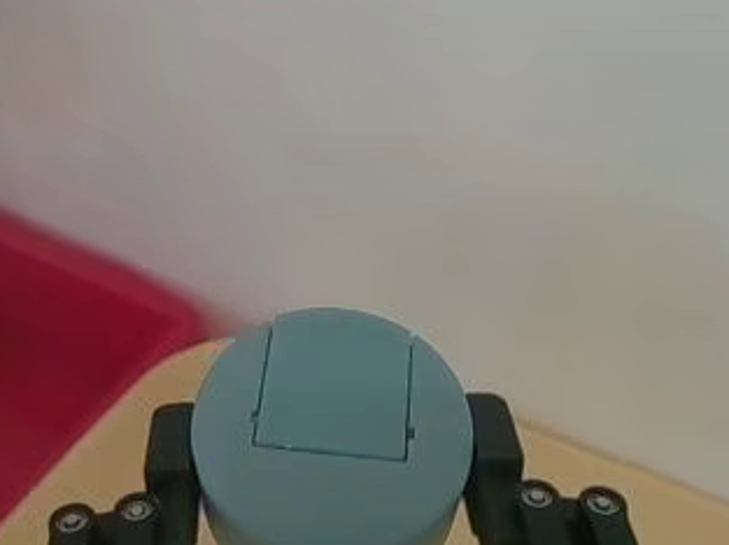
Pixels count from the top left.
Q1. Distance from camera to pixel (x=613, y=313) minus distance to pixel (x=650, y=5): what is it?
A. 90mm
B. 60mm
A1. B. 60mm

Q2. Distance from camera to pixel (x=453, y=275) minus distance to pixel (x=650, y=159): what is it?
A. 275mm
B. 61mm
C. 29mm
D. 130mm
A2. B. 61mm

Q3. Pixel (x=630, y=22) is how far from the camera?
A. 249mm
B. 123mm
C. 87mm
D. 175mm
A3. A. 249mm

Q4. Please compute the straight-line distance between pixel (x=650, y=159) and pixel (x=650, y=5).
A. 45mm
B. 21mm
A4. A. 45mm

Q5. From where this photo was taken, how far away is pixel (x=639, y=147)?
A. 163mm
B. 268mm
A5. B. 268mm

